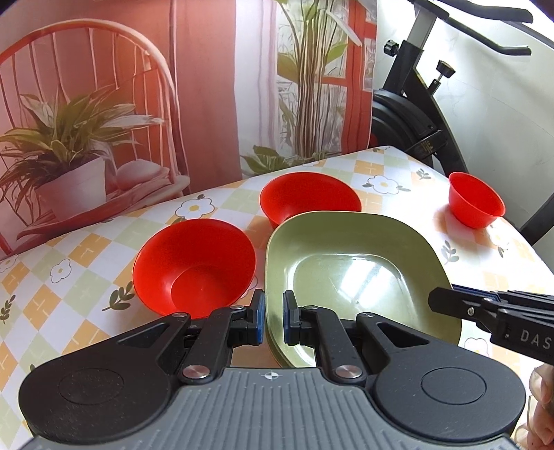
Question: Let me check the distance from point (264, 198) to point (368, 61). Report lengths in m. Format: JSON
Answer: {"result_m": 0.537}

Question: What's the camera depth reading for point (264, 198) (m)? Format: JSON
Answer: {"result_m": 0.306}

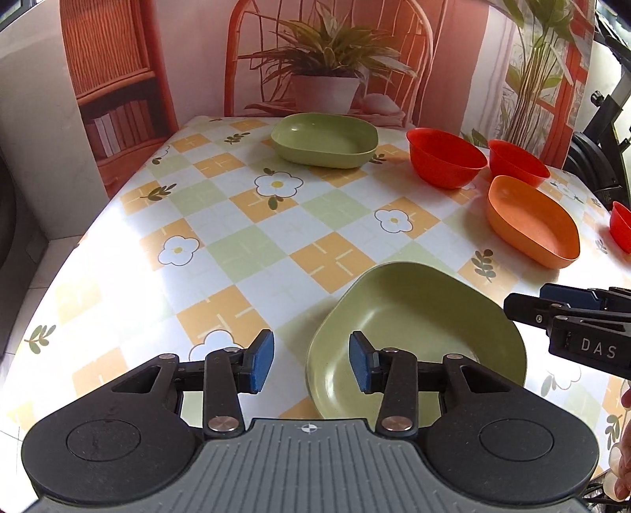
Question: Let me check the distance from point (491, 163) to point (484, 321). Report lengths in m. Format: JSON
Answer: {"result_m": 0.324}

Question: What's the camera depth reading for point (484, 321) (m)? Format: JSON
Answer: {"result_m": 0.201}

